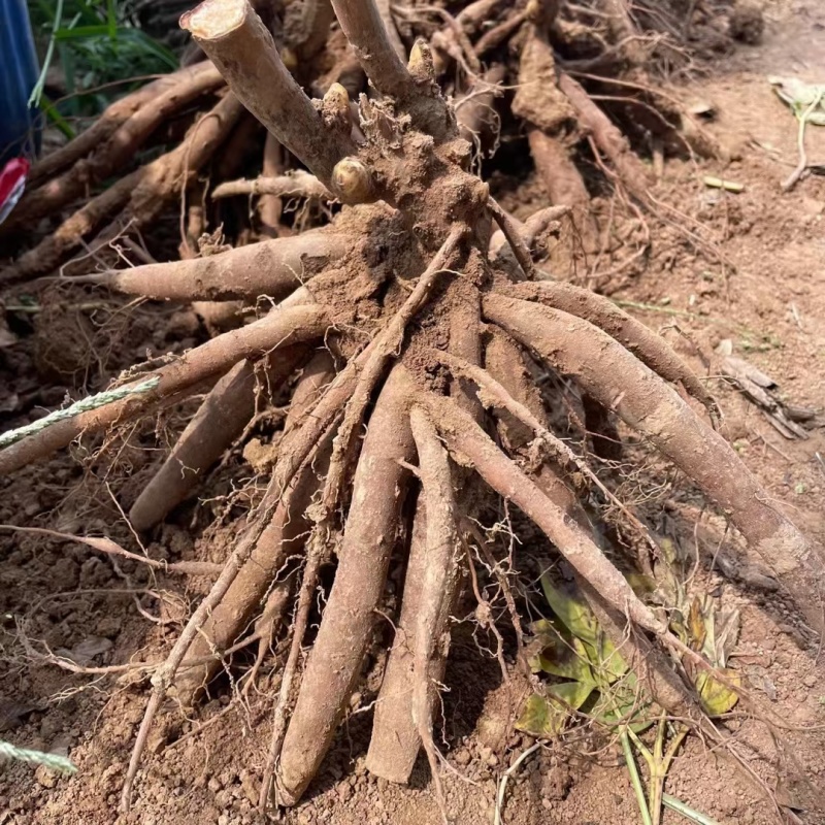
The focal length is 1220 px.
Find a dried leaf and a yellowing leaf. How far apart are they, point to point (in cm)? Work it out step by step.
Dried leaf: at (565, 660), depth ≈ 84.7 cm
Yellowing leaf: at (553, 708), depth ≈ 81.5 cm
Gap across the image ≈ 2.9 cm
Depth gap = 84.7 − 81.5 = 3.2 cm
Total distance = √(gap across the image² + depth gap²) = √(2.9² + 3.2²) = 4.3 cm
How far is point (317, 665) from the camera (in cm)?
78.3
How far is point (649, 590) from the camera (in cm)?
86.4
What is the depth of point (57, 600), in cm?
88.7
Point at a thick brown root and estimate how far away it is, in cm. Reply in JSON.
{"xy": [352, 589], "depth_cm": 78.3}
